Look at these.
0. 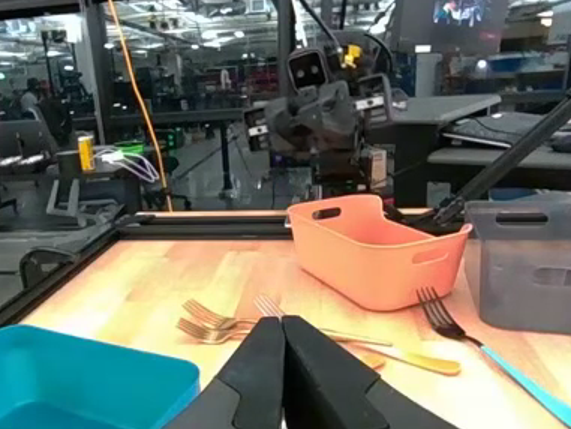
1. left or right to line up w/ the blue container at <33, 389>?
left
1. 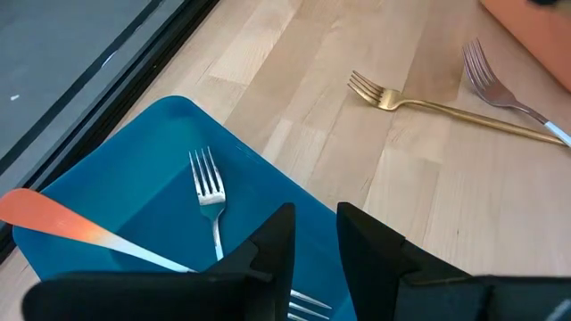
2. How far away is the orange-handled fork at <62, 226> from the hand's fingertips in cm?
about 15.6 cm
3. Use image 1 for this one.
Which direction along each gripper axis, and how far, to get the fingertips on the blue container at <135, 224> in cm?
left 13.2 cm / down 6.8 cm / forward 10.1 cm
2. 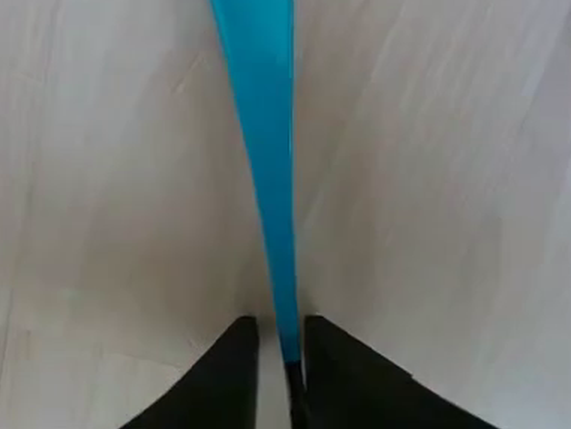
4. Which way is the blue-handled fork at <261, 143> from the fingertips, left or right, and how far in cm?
left 0.4 cm
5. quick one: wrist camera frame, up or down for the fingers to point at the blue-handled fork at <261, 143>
up
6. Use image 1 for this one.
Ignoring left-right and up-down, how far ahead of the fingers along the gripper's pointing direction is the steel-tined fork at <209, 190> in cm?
about 11.4 cm
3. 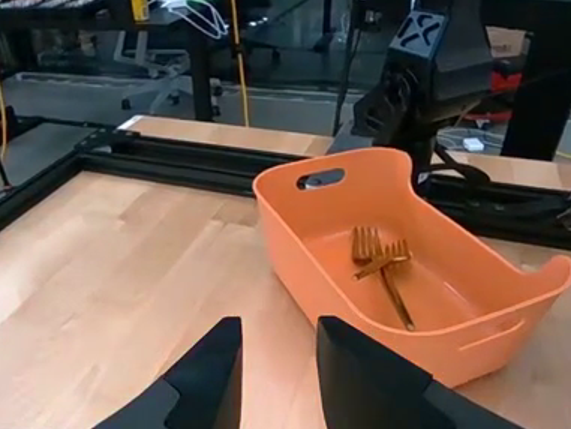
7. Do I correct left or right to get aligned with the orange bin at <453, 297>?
right
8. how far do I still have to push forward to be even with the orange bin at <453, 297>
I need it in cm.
about 24.2 cm
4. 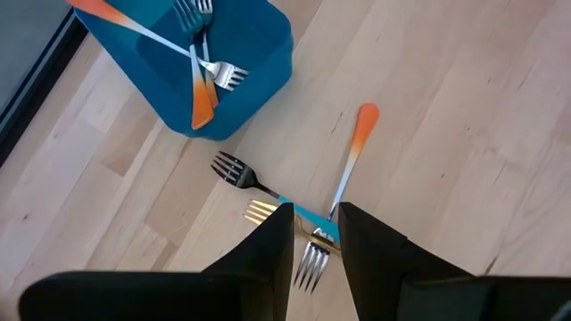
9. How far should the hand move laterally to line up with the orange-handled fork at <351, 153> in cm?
right 4.6 cm
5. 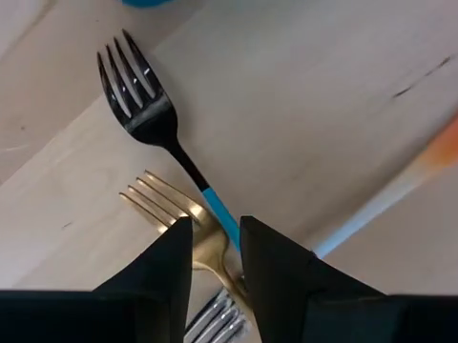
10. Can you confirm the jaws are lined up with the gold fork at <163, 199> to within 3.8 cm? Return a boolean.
true
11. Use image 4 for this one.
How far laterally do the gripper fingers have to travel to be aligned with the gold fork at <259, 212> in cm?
left 3.7 cm
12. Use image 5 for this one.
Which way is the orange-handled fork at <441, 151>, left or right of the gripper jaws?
right
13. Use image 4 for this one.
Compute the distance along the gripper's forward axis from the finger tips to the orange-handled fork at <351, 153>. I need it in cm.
about 15.2 cm
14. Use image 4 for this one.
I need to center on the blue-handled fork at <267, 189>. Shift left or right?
left
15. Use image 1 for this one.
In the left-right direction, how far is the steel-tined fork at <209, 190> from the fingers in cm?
left 7.3 cm
